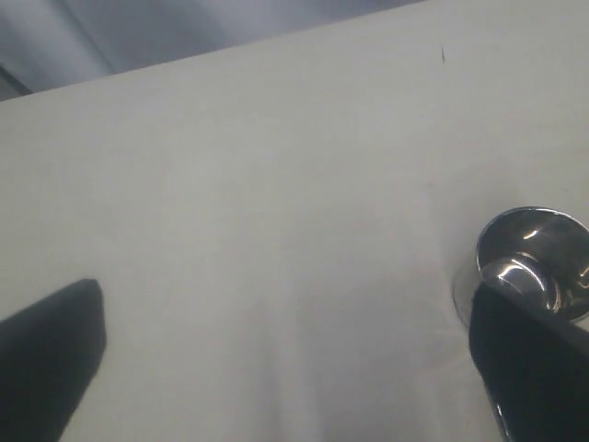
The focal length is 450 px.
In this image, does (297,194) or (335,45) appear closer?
(297,194)

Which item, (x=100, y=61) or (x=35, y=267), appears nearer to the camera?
(x=35, y=267)

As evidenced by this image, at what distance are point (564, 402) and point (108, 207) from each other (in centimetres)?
39.8

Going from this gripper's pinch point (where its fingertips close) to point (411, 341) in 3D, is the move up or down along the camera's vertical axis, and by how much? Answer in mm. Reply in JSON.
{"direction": "down", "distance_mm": 66}

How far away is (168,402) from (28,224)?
8.60 inches

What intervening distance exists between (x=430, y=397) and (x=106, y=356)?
238 millimetres

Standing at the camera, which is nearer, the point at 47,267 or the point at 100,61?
the point at 47,267

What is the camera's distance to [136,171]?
0.43 meters

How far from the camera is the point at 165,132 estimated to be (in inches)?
17.64

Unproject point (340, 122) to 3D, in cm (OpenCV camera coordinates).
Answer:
(4.4, -7.1, 41.5)

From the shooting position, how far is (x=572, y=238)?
271mm

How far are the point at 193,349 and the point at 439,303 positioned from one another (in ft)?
0.60

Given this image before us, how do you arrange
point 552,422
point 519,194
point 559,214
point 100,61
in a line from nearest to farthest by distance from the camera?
point 552,422, point 559,214, point 519,194, point 100,61

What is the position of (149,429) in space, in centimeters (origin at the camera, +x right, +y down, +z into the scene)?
(-10.0, 15.9, 31.9)

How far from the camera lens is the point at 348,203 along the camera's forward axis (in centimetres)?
37.5

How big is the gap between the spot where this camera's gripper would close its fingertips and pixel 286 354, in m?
0.22

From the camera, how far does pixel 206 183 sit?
410mm

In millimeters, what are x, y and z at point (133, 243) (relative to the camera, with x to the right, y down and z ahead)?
(-137, 37, 392)

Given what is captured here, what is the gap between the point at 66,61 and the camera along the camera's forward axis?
73.2cm

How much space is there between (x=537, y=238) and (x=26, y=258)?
40.8 centimetres

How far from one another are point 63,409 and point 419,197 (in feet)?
1.02

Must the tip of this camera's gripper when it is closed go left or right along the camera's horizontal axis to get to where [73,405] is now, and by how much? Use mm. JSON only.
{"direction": "left", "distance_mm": 52}

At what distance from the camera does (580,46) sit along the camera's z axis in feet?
1.35

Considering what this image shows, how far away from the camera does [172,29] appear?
2.407 ft

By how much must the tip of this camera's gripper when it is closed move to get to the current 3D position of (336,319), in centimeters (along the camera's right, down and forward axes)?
(3.0, 5.6, 21.4)

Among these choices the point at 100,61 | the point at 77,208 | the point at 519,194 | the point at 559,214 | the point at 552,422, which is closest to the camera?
the point at 552,422

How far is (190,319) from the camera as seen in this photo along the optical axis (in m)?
0.35
